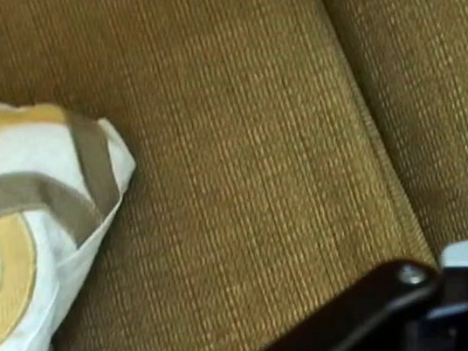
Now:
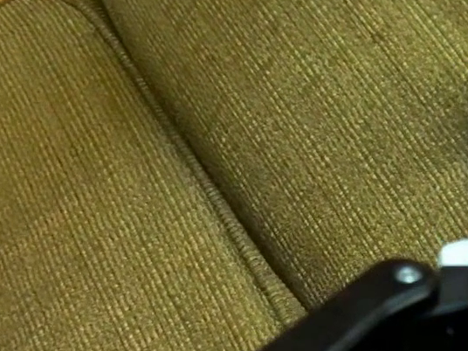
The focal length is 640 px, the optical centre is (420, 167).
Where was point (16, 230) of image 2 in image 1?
[171, 40]
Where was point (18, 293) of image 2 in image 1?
[170, 97]
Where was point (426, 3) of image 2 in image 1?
out of view
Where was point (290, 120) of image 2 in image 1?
[426, 15]
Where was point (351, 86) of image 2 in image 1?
out of view
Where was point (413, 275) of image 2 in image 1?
on the gripper
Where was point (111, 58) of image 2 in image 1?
out of view
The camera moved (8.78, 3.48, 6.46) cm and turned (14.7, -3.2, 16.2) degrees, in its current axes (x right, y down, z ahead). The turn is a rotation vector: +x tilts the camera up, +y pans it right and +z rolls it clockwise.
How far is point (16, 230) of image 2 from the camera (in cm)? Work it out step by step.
Match in image 1: (171, 40)
Lens distortion: small
With the camera's turn undone = (171, 40) rotated by (-14.7, 3.2, -16.2) degrees = (210, 272)
Disparity in x = 210 - 16 = 194 px
Pixels from centre = 210 - 420 = -210 px
Depth = (focal length × move right - pixels from centre × move ahead) / disparity = (640 × 8.78 - (-210) × 6.46) / 194 = (5619.2 - (-1356.6)) / 194 = 6975.8 / 194 = 36.0 cm
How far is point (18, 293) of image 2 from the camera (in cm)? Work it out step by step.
Match in image 1: (170, 97)
Lens distortion: small
With the camera's turn undone = (170, 97) rotated by (-14.7, 3.2, -16.2) degrees = (220, 328)
Disparity in x = 220 - 18 = 202 px
Pixels from centre = 220 - 420 = -200 px
Depth = (focal length × move right - pixels from centre × move ahead) / disparity = (640 × 8.78 - (-200) × 6.46) / 202 = (5619.2 - (-1292)) / 202 = 6911.2 / 202 = 34.2 cm
